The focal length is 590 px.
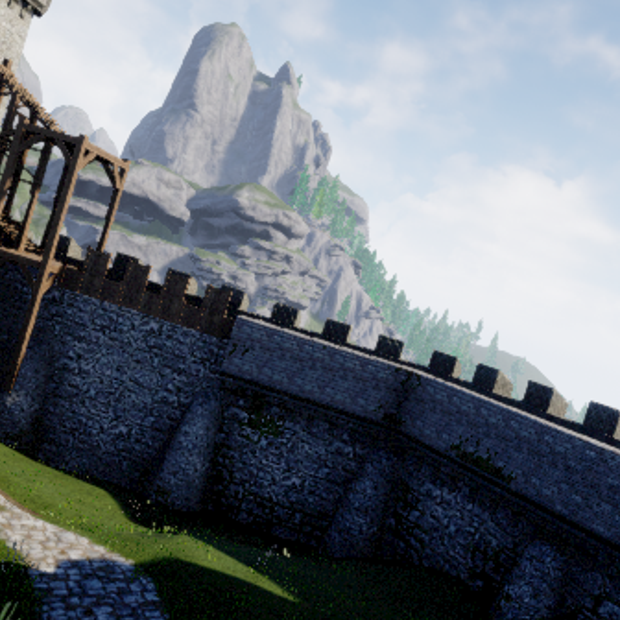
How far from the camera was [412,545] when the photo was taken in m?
23.5

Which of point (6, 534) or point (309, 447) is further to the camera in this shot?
point (309, 447)

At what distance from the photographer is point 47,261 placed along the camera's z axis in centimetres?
2781

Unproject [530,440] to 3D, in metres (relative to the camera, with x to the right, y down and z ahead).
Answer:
(7.73, 4.56, 19.76)

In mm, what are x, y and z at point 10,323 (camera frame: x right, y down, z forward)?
(-13906, 731, 29368)

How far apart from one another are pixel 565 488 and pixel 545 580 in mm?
2953

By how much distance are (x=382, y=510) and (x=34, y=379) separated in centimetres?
1692

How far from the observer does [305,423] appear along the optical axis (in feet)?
87.1

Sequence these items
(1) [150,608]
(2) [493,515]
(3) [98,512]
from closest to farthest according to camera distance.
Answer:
(1) [150,608]
(2) [493,515]
(3) [98,512]

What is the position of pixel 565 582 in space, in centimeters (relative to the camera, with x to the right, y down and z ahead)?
(826, 878, 1806)

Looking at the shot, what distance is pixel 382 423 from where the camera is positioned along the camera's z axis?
25.4 meters

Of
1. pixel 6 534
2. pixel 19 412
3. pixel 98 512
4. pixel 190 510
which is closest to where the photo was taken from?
pixel 6 534

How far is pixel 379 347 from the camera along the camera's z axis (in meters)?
29.9

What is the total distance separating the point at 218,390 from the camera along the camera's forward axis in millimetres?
27398

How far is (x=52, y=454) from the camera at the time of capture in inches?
1135

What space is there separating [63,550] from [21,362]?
1397cm

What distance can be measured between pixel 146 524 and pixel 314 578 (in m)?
7.78

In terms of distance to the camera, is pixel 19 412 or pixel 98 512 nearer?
pixel 98 512

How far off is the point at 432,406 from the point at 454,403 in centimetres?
116

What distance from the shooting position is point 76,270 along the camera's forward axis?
94.5ft

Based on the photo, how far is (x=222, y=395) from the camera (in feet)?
89.1

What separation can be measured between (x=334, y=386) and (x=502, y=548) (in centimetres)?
952
